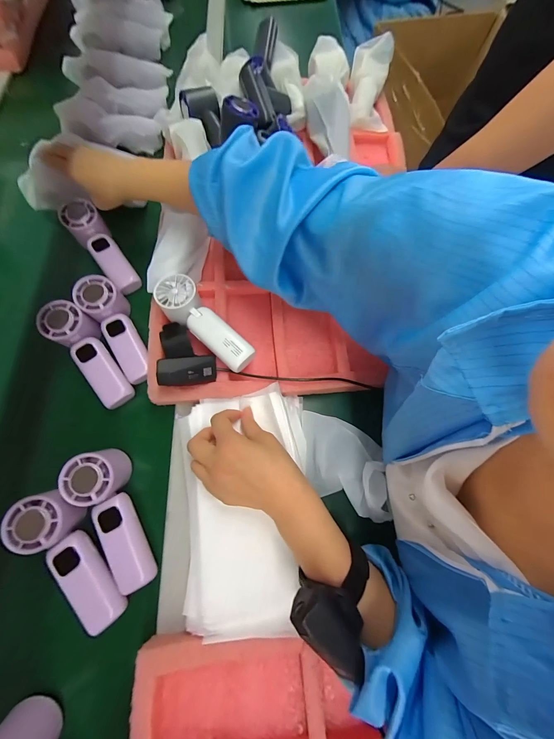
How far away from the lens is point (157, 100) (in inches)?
20.63

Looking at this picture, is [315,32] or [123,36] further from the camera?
[315,32]

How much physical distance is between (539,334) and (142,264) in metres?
0.66

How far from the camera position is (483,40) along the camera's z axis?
0.88 meters

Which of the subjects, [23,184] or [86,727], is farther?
[23,184]

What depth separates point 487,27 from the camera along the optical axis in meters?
0.85

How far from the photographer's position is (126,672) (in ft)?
1.16

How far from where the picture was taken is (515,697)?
12.0 centimetres

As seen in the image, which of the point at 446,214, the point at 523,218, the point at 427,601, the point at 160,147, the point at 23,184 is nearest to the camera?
the point at 523,218

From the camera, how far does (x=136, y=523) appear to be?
0.31 meters

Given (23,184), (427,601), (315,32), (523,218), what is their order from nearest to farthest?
(523,218), (427,601), (23,184), (315,32)

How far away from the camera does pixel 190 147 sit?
42.9cm

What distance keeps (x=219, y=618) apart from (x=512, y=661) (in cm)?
24.5

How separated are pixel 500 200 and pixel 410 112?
36.18 inches

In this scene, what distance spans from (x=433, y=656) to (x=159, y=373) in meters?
0.35

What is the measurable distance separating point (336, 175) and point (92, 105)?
1.673ft

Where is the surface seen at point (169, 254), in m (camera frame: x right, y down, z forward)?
(-0.149, -0.159, 0.382)

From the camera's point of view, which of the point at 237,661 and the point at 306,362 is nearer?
the point at 237,661

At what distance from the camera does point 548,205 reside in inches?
5.73

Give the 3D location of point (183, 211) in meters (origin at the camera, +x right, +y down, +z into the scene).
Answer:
(-0.130, -0.220, 0.383)

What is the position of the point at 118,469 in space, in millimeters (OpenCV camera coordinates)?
(-194, 123, 339)

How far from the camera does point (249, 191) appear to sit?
0.29m

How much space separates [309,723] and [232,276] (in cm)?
50.4
